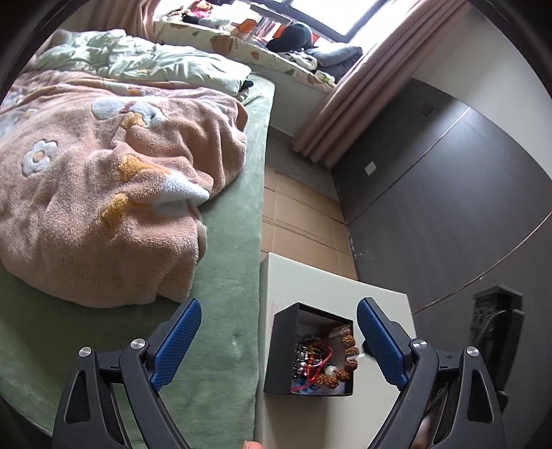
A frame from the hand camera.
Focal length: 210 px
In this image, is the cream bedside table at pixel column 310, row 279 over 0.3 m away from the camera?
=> Yes
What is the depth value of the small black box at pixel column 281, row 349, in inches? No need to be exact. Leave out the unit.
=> 9
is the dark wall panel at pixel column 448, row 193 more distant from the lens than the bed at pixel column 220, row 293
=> Yes
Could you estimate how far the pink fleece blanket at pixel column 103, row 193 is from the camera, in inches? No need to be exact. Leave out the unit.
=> 6
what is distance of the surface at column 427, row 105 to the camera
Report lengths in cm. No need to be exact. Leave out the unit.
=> 92
